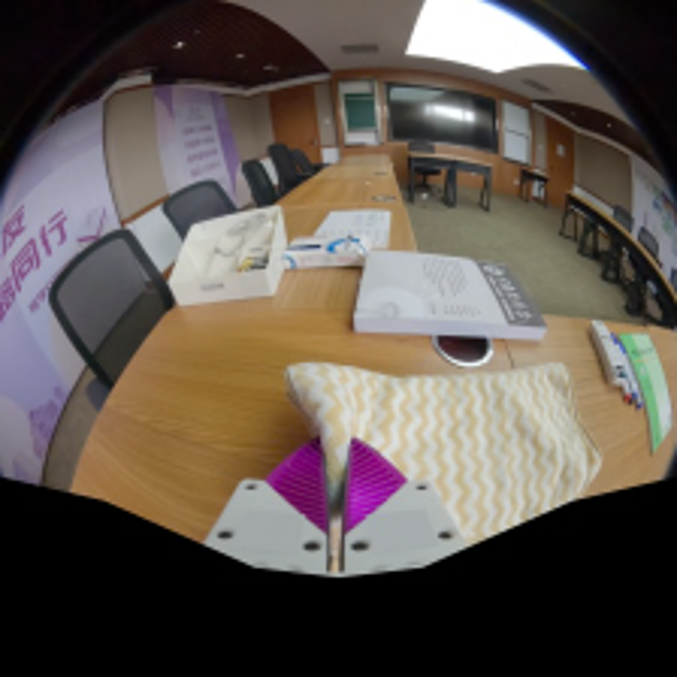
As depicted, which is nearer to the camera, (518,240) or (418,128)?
(518,240)

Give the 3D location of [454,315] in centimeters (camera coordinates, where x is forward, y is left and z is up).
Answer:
(32.5, -15.3, 2.9)

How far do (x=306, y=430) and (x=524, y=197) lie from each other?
251.98 inches

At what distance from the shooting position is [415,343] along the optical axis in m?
0.333

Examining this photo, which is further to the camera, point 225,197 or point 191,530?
point 225,197

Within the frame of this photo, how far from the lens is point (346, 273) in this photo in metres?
0.477

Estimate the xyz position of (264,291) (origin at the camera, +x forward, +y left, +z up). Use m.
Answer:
(0.438, 0.128, 0.079)

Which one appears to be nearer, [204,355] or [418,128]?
[204,355]

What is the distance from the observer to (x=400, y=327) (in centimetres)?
34.2

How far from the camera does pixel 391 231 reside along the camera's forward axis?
62.6 cm

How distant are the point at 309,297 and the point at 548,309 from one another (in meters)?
1.921

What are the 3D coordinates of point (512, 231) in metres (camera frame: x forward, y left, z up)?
(2.576, -2.167, 1.328)

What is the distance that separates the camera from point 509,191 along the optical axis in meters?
4.202

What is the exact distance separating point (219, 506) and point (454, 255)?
238.1 centimetres

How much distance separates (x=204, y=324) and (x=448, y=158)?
3.811 meters

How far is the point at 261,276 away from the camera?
420 millimetres

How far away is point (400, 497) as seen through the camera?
0.086 m

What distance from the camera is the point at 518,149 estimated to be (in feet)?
11.308

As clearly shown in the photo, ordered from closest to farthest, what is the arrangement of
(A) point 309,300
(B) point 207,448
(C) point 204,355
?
(B) point 207,448 → (C) point 204,355 → (A) point 309,300

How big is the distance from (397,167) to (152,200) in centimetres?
441.8

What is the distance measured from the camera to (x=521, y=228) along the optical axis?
8.788 feet

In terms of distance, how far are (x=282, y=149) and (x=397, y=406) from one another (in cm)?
255.5

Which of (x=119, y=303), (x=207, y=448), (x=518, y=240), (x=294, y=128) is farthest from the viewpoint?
(x=294, y=128)
